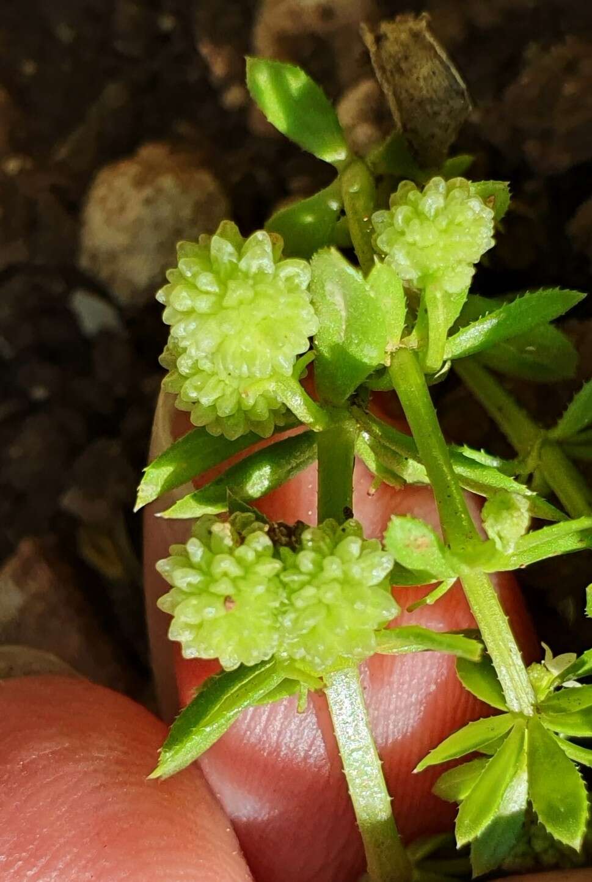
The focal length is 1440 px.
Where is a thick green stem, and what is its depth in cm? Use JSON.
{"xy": [459, 528], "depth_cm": 5.7}
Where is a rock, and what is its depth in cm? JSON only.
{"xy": [146, 218], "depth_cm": 9.1}
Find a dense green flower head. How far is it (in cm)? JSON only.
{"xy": [234, 328], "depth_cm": 5.5}
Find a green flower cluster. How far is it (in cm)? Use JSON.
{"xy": [277, 594], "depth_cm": 5.4}
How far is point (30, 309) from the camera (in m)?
0.09
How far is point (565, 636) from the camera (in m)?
0.07
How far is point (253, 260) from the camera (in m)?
0.06
